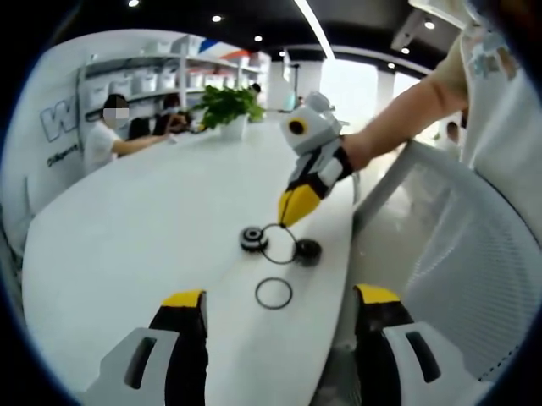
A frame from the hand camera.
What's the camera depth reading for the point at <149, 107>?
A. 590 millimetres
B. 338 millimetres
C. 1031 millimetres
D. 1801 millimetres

D

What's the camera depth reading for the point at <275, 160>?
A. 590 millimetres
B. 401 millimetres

A

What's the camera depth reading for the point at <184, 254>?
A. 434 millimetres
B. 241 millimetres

B

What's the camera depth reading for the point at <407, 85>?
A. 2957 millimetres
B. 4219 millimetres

A

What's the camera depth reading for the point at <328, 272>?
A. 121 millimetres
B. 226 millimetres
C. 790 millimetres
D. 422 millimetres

B

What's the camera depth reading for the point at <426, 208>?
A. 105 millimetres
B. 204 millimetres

B

